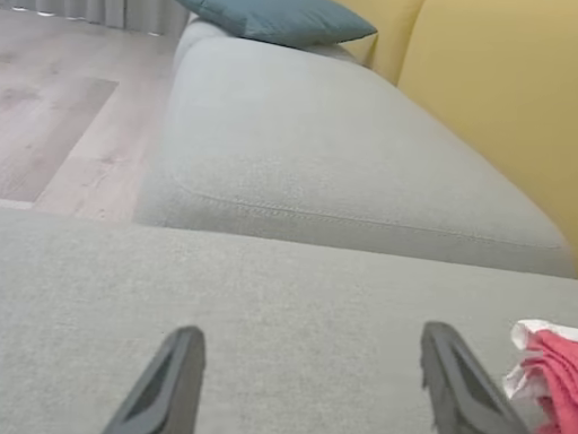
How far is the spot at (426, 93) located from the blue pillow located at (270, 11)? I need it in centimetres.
Around 52.6 centimetres.
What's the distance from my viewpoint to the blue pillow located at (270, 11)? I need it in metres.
It's 1.648 metres away.
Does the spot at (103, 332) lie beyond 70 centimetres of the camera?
No
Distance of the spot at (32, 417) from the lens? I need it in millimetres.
Roughly 233 millimetres.
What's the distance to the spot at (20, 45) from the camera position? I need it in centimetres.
Roughly 259.0 centimetres.
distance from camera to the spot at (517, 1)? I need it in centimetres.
Depth: 109.1 centimetres.
